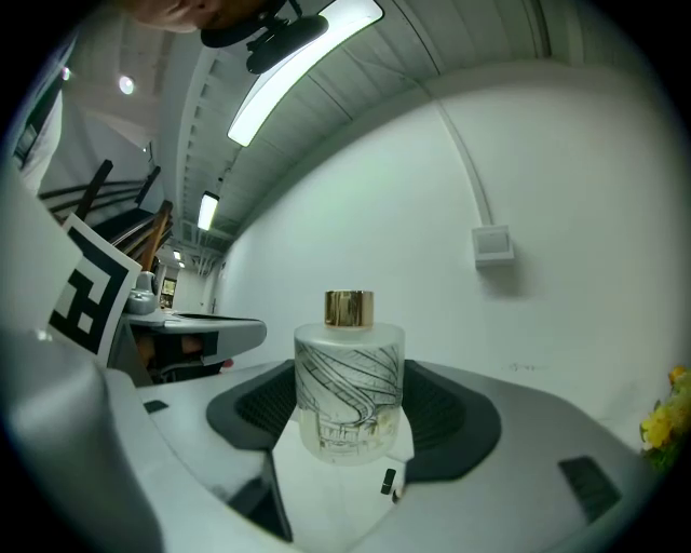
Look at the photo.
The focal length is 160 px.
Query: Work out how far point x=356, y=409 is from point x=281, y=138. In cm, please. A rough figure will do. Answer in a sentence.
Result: The direct distance between point x=356, y=409 and point x=281, y=138 works out to 172 cm.
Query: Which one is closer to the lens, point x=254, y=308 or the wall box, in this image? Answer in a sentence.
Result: Of point x=254, y=308 and the wall box, the lower depth value goes to the wall box.
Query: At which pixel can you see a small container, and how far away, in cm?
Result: x=348, y=394, 7 cm
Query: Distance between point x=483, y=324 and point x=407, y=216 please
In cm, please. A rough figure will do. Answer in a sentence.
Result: The estimated distance from point x=407, y=216 to point x=483, y=324 is 37 cm.
